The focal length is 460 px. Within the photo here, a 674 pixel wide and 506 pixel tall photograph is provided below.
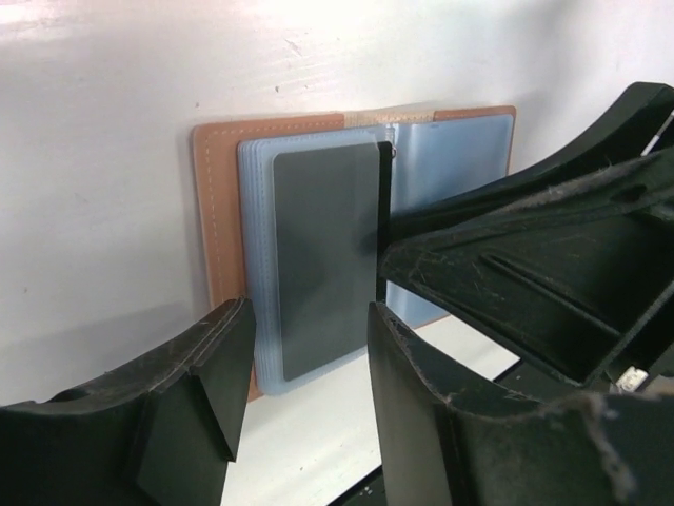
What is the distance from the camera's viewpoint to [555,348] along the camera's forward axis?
160 millimetres

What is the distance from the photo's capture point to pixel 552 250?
154 mm

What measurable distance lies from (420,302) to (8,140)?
0.559 ft

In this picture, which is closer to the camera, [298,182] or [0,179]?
[0,179]

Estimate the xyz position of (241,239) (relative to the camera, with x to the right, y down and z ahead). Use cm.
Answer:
(-3.3, -0.4, 15.7)

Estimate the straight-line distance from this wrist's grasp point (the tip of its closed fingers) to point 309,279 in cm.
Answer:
2.2

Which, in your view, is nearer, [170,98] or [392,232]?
[170,98]

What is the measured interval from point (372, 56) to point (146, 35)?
81 mm

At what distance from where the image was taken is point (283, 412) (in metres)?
0.195

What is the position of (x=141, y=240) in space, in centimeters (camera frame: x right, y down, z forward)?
(-5.9, -0.4, 13.6)

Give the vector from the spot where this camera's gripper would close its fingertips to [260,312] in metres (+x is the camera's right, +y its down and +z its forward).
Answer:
(-0.018, 0.003, 0.014)

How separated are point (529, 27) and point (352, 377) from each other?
0.614 ft

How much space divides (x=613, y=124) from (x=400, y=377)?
6.06 inches

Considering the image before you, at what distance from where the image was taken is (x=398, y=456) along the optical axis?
0.081m

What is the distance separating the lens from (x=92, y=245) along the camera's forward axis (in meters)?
0.128

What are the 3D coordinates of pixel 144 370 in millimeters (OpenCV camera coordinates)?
(-37, 22, 85)

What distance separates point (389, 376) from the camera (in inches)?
3.72

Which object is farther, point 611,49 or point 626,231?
point 611,49

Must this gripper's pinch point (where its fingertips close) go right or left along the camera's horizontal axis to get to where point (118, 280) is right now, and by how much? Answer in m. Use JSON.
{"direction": "left", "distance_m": 0.057}

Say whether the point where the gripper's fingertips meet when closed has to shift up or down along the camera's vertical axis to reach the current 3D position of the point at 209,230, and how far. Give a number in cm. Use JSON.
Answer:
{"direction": "up", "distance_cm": 2.6}

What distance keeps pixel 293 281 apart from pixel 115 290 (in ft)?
0.194

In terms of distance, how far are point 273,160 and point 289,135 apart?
0.045 feet

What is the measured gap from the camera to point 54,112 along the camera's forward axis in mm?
113

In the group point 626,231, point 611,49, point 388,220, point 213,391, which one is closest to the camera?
point 213,391

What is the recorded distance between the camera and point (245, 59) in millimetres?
140

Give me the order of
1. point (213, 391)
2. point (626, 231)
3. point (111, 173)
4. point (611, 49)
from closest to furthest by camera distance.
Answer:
point (213, 391) < point (111, 173) < point (626, 231) < point (611, 49)

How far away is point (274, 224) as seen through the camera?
153 mm
